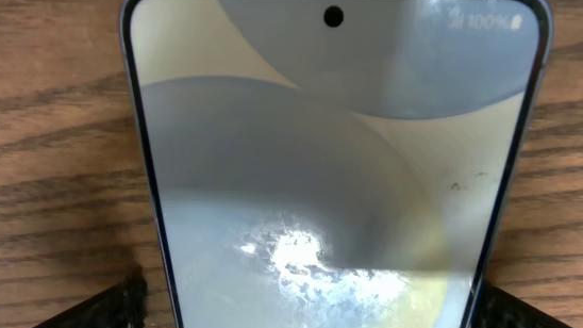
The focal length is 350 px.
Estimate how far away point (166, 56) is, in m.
0.063
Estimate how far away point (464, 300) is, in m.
0.087
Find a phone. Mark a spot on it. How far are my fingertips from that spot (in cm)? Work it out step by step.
Where the fingertips would meet: pixel (308, 300), depth ≈ 9.5 cm
Phone: pixel (333, 99), depth ≈ 6.6 cm
Ahead = object depth - fingertip depth = 6.6 - 9.5 = -2.9 cm
Right of the fingertips ≈ 0.5 cm
Down from the fingertips ≈ -4.9 cm
Total distance = sqrt(ahead^2 + right^2 + down^2) = sqrt((-2.9)^2 + 0.5^2 + (-4.9)^2) = 5.7 cm
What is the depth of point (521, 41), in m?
0.061
